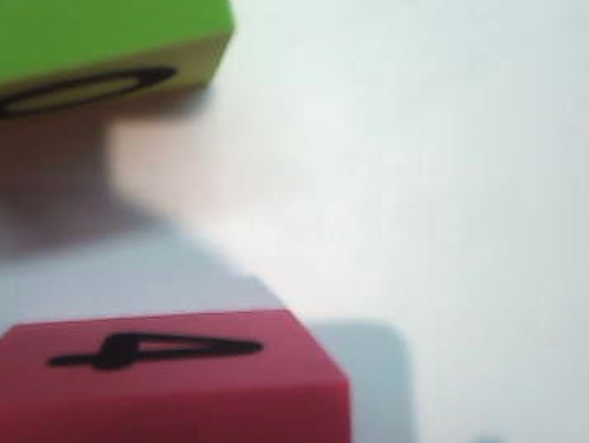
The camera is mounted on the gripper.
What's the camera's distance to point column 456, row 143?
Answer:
Around 14.6 centimetres.
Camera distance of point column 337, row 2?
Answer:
Approximately 14.0 centimetres.
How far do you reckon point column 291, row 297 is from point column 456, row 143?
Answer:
About 4.4 centimetres, straight-line.
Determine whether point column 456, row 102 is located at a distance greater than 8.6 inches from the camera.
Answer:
no
